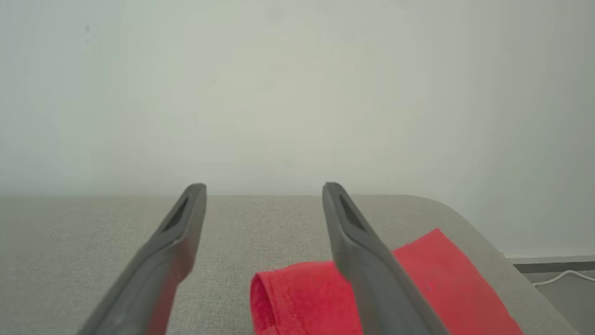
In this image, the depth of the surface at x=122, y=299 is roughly 61 millimeters.
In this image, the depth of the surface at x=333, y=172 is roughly 636 millimeters.
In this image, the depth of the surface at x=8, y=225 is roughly 343 millimeters.
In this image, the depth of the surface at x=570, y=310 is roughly 722 millimeters.
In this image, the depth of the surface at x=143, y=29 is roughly 463 millimeters.
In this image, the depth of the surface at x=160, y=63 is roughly 491 millimeters.
